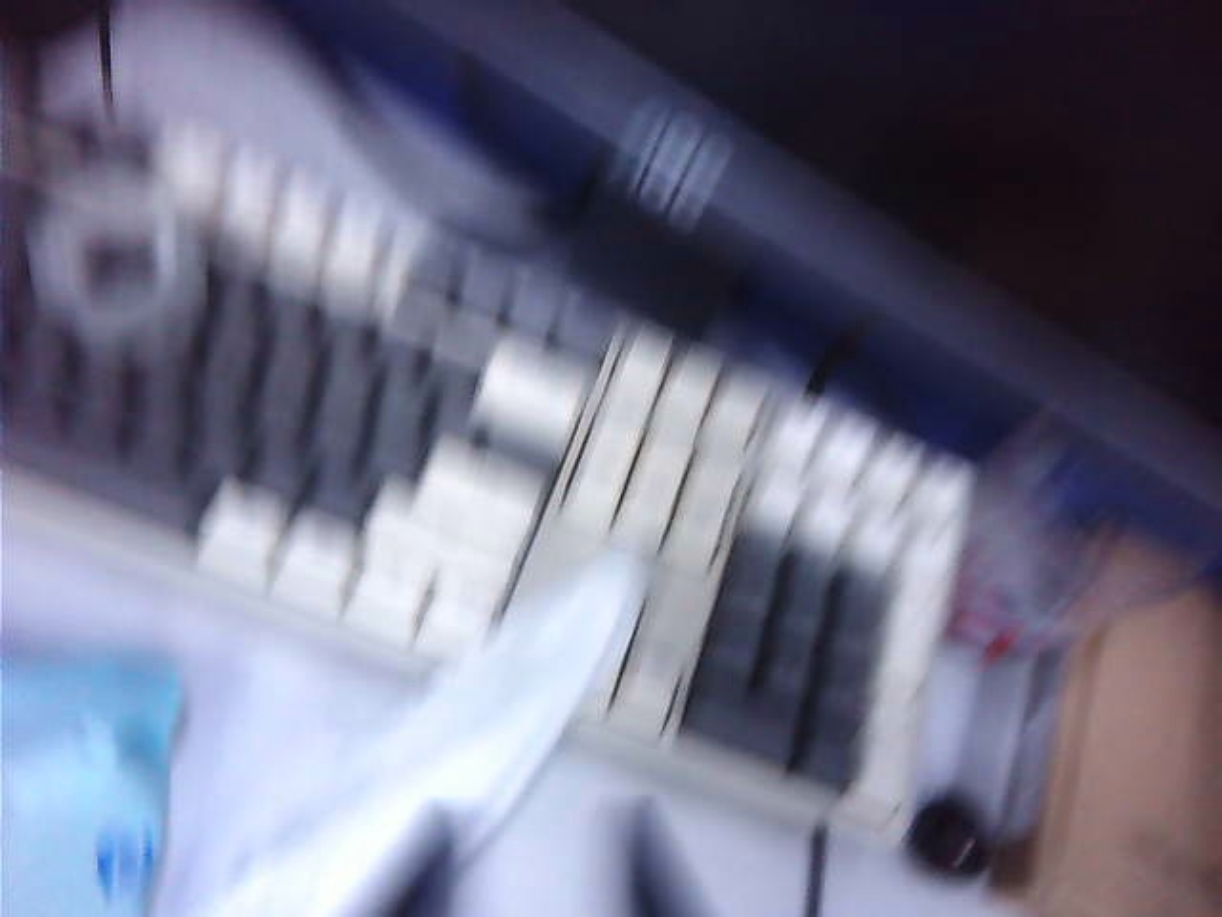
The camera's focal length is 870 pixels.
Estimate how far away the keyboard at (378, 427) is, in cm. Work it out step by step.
True size ≈ 32.1 cm
Edge pixels: (31, 285), (930, 654)
Size in the image = √((930 − 31)² + (654 − 285)²) = 972 px
Depth = focal length × true size / size in the image = 870 × 32.1 / 972 = 28.7 cm
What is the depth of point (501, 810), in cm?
28.2
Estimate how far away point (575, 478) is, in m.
0.300
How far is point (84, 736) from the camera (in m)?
0.219
